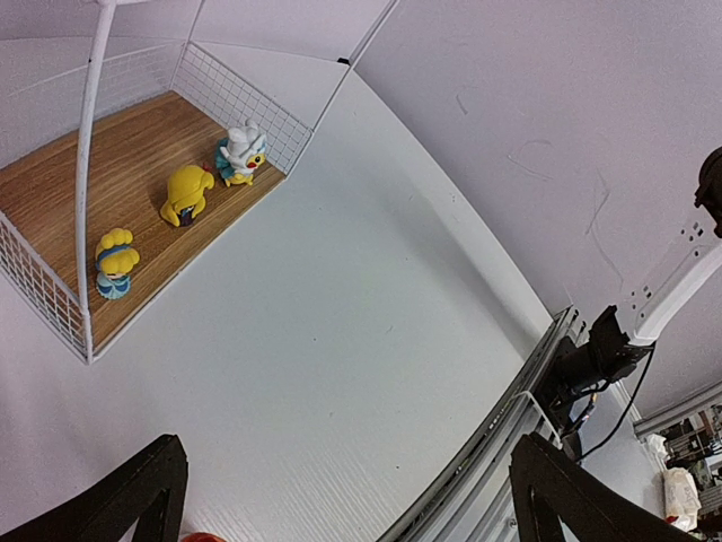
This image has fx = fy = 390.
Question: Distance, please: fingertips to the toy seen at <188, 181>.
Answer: 258 mm

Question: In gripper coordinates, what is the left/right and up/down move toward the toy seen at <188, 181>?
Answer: left by 129 mm and up by 27 mm

